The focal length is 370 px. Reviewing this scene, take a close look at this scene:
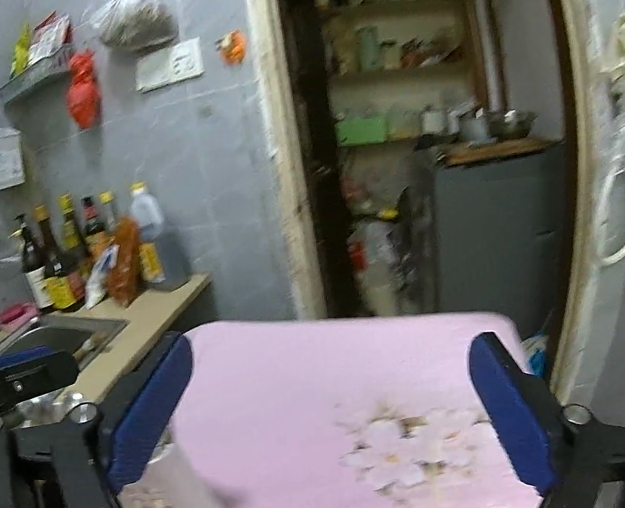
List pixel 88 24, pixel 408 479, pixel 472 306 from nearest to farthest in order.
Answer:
pixel 408 479, pixel 88 24, pixel 472 306

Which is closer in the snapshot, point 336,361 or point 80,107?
point 336,361

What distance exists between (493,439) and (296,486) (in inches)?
8.46

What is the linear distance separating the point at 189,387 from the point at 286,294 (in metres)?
0.43

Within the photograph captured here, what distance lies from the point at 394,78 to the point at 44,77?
172.5cm

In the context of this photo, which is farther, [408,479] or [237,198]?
[237,198]

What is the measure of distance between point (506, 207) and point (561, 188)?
0.23m

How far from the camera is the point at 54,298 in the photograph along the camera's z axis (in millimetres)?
745

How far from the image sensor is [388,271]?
174.9 centimetres

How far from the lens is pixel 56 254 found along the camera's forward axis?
73.8 cm

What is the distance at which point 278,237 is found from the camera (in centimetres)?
82.4

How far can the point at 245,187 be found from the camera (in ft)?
2.59

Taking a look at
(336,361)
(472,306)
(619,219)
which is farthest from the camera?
(472,306)

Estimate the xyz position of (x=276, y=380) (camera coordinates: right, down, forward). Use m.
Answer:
(-0.049, 0.172, 0.480)

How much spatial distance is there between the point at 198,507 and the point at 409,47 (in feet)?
6.86

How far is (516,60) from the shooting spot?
4.183 feet

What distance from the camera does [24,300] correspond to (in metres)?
0.79

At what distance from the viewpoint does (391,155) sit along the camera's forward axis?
6.511 ft

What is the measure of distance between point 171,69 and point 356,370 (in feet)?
2.33

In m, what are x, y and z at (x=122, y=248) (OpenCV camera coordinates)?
(-0.430, -0.009, 0.757)

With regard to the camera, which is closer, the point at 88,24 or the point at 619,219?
the point at 619,219

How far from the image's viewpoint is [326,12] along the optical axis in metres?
1.66

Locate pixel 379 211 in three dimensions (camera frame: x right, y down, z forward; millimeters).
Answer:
(377, -237, 2033)
